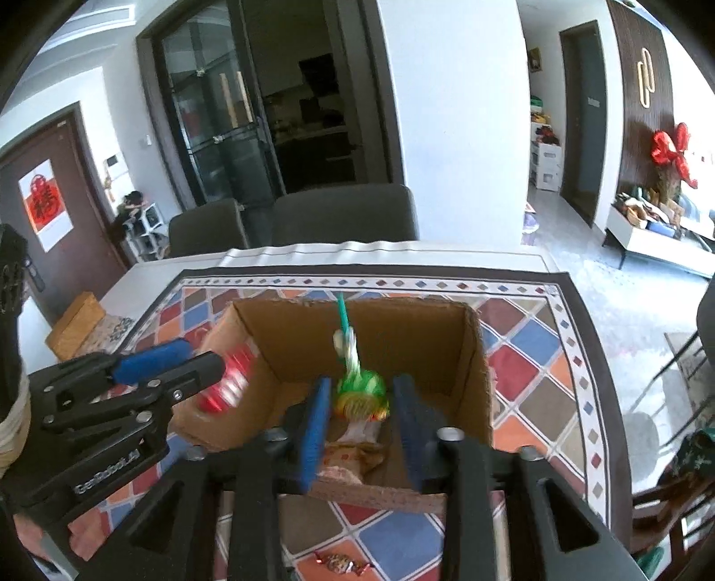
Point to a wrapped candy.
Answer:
(342, 561)

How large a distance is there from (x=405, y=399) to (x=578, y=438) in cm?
29.0

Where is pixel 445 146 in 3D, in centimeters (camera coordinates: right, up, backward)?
(37.0, 70.9, -102.0)

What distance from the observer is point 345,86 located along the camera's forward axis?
3.608ft

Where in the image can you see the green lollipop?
[360, 393]

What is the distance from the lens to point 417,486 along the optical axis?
0.067 meters

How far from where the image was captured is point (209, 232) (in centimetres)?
80.6

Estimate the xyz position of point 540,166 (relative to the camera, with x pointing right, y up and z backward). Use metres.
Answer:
(2.077, 1.642, -2.388)

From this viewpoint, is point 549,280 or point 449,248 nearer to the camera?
point 549,280

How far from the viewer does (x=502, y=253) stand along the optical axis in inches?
19.94

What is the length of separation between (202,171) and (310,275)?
161.2 cm

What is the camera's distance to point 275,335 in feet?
0.919

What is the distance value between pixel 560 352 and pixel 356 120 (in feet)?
4.748

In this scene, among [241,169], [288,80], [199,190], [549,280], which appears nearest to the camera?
[549,280]

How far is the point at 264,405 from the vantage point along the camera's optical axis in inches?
12.14

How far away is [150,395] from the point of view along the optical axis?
0.087 metres

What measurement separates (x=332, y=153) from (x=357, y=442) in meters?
3.282

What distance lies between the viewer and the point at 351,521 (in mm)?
214

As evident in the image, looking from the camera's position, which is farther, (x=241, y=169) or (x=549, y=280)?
(x=241, y=169)
